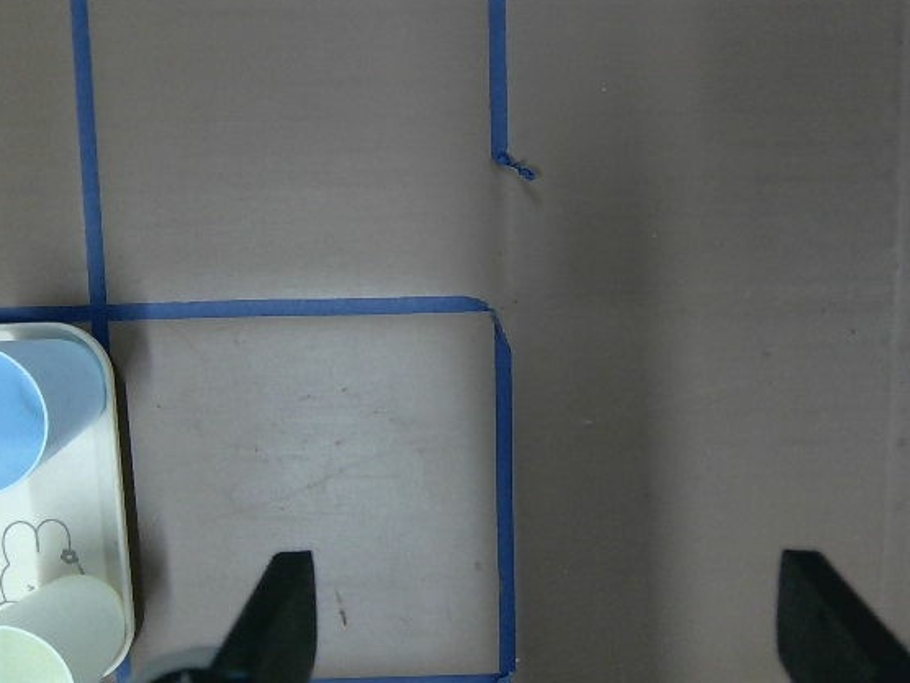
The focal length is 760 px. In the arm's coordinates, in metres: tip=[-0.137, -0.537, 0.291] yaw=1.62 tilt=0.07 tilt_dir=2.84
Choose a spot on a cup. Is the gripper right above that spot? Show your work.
Cup: pixel (12, 421)
Spot straight below the gripper: (508, 365)
Offset right in the picture ≈ -0.287 m
Offset up in the picture ≈ -0.023 m
Picture right, in the arm's axes = (cos(yaw), sin(yaw)) = (cos(1.62), sin(1.62)) = (-0.049, 0.999)
Picture up, in the arm's axes = (-sin(yaw), cos(yaw)) = (-0.999, -0.049)
Move = offset right × picture right + offset up × picture up = -0.287 × (-0.049, 0.999) + (-0.023) × (-0.999, -0.049) = (0.037, -0.286) m
Target = tip + move = (-0.137, -0.537) + (0.037, -0.286) = (-0.100, -0.823) m
Distance to move = √(0.037² + (-0.286)²) = 0.288 m
Lined up (within 0.02 m)? 0.288 ≥ 0.02, so no
